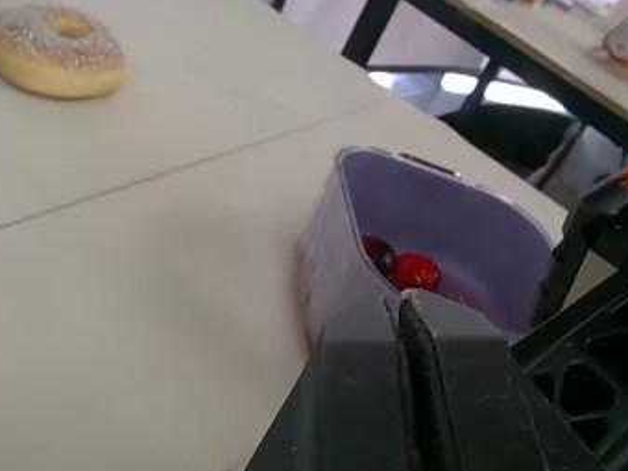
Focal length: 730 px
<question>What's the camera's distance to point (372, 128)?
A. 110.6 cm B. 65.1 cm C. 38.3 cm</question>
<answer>B</answer>
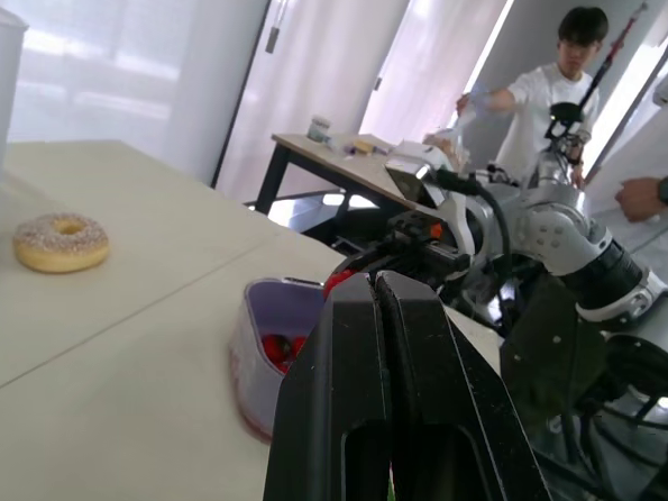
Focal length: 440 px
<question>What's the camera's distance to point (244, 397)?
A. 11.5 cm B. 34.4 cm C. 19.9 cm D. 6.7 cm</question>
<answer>B</answer>
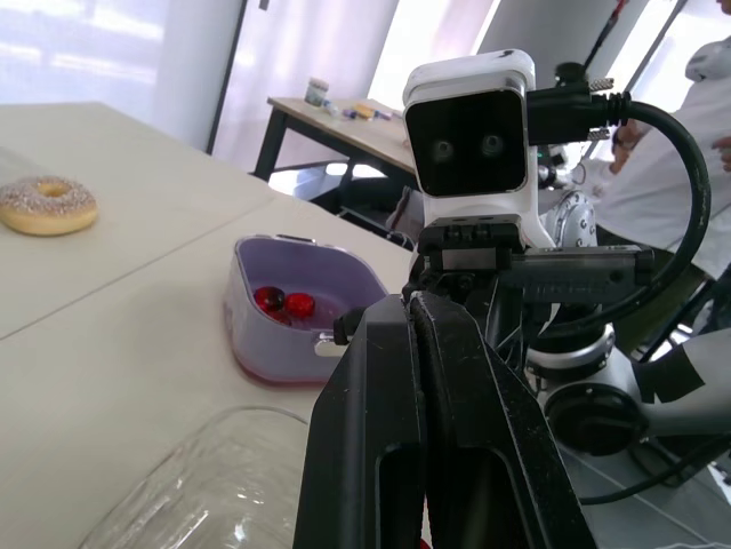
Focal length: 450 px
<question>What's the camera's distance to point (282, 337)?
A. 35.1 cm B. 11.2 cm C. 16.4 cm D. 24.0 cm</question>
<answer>A</answer>
